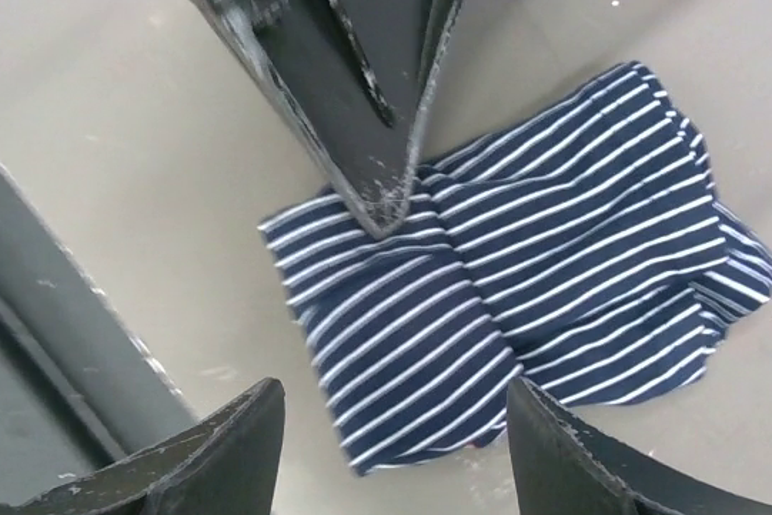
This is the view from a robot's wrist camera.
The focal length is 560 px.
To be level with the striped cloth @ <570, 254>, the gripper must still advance 5.7 cm.
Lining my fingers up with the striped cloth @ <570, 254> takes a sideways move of 5.8 cm to the right.
